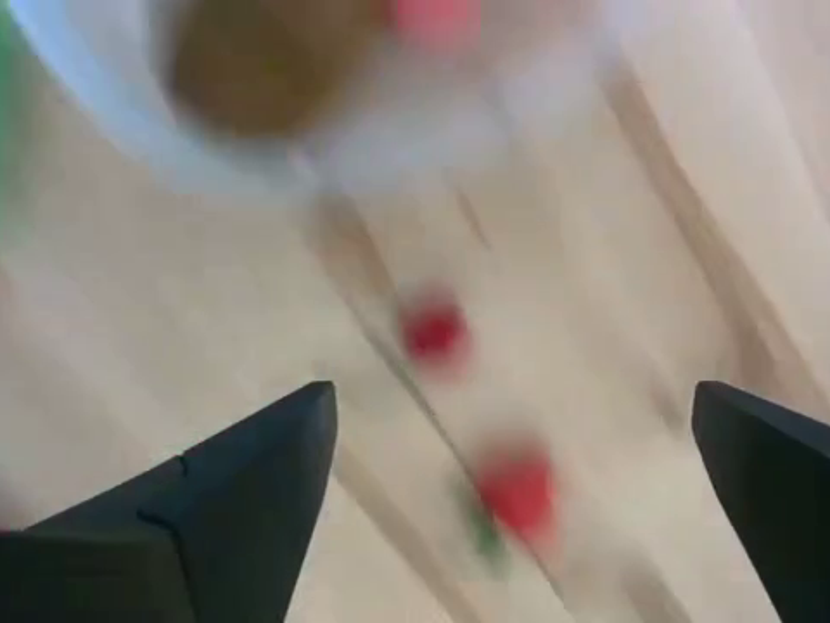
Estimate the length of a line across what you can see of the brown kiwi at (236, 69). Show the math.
True size ≈ 5.7 cm
Edge pixels: (172, 69), (355, 69)
Size in the image = 355 − 172 = 183 px
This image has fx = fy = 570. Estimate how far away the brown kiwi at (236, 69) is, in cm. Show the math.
Depth = focal length × true size ÷ size in the image = 570 × 5.7 ÷ 183 = 17.8 cm
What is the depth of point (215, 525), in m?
0.064
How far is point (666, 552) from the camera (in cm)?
25.2
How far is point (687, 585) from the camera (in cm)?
25.8
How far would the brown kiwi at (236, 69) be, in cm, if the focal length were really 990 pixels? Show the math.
Depth = focal length × true size ÷ size in the image = 990 × 5.7 ÷ 183 = 30.8 cm
